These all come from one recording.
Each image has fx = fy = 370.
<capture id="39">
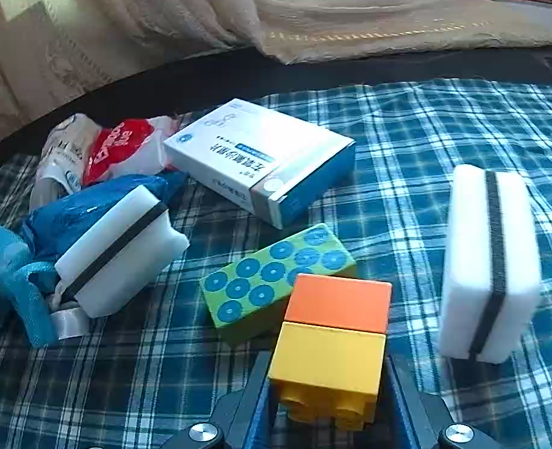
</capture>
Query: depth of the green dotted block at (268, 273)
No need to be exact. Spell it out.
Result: fifteen centimetres
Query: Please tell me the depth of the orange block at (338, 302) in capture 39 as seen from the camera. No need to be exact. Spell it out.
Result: eleven centimetres
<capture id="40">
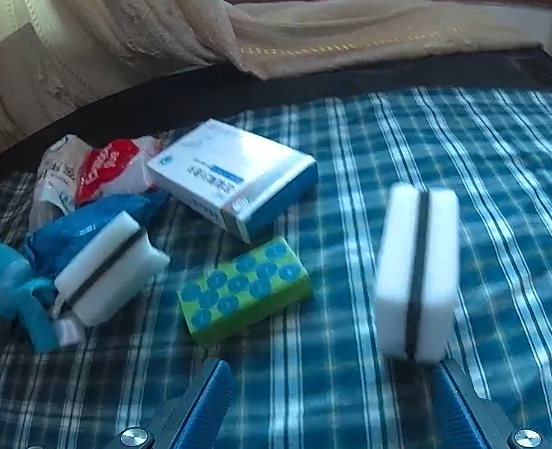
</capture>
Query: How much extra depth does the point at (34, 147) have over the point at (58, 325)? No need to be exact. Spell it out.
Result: twenty-four centimetres
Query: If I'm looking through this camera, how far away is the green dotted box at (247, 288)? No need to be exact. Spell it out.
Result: seventeen centimetres
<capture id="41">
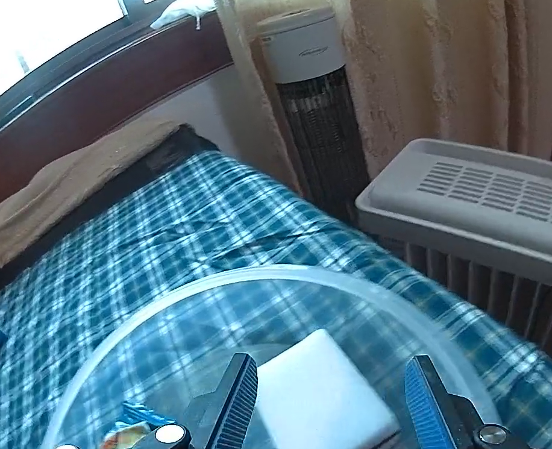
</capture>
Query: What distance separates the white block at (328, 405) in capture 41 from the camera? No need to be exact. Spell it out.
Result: thirteen centimetres
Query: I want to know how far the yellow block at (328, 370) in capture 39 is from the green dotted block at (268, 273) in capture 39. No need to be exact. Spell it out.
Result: six centimetres
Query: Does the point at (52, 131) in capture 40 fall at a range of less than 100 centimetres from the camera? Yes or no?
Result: yes
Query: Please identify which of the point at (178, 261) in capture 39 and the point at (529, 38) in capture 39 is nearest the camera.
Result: the point at (178, 261) in capture 39
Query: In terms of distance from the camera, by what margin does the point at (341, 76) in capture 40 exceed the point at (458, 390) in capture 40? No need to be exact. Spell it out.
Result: twenty-five centimetres
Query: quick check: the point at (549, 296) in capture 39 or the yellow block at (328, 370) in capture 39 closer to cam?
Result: the yellow block at (328, 370) in capture 39
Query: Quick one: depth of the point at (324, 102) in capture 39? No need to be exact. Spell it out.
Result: twenty-seven centimetres
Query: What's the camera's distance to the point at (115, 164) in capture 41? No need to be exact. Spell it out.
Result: fifty-one centimetres
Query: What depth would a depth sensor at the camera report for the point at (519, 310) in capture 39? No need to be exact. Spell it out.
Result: nine centimetres
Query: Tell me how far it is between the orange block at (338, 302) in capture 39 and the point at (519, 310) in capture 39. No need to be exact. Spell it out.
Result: six centimetres
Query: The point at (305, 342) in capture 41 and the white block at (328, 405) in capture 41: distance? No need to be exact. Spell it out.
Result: three centimetres
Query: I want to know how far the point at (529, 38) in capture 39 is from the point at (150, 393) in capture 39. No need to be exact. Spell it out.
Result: forty-nine centimetres
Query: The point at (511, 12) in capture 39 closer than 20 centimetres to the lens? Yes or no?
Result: no
